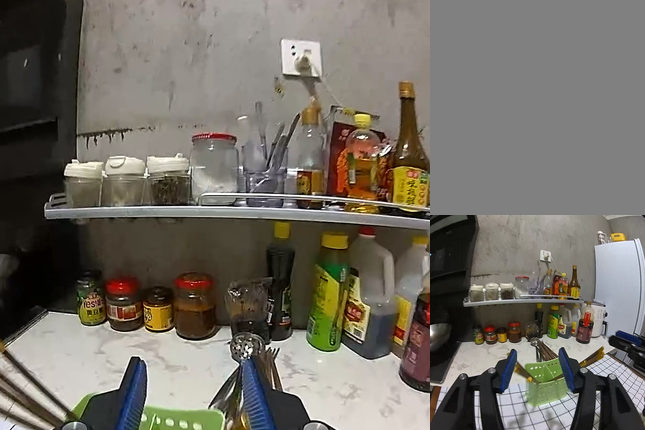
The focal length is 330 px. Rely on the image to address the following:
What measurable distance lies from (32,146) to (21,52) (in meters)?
0.262

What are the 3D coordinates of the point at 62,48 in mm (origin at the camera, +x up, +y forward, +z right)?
(416, 659, -343)

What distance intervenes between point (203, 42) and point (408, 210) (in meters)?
0.554

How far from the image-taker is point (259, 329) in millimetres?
664

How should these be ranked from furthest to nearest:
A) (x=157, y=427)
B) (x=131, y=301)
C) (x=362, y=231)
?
(x=131, y=301), (x=362, y=231), (x=157, y=427)

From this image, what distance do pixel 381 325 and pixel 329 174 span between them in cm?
32.3

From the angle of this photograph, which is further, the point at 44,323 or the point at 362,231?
the point at 44,323

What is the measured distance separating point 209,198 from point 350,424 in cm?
45.6

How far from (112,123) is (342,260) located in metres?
0.586

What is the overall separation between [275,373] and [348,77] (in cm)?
64.0

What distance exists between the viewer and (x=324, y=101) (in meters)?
0.678

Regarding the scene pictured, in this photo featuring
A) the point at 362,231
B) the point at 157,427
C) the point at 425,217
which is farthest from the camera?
the point at 362,231

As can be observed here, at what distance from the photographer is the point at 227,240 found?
728mm

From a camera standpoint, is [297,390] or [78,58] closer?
[297,390]

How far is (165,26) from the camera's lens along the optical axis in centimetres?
69.3

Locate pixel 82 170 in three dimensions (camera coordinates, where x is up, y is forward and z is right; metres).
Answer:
(0.100, 0.646, -0.268)

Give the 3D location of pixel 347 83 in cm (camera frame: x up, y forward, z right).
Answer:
(30.7, 66.5, 29.5)

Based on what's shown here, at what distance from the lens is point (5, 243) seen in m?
0.769

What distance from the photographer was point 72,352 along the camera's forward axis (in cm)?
60.0

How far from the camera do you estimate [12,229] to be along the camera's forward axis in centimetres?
75.9

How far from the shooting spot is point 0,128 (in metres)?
0.702

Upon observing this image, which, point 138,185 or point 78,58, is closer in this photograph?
point 138,185

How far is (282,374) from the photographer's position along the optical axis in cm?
55.2
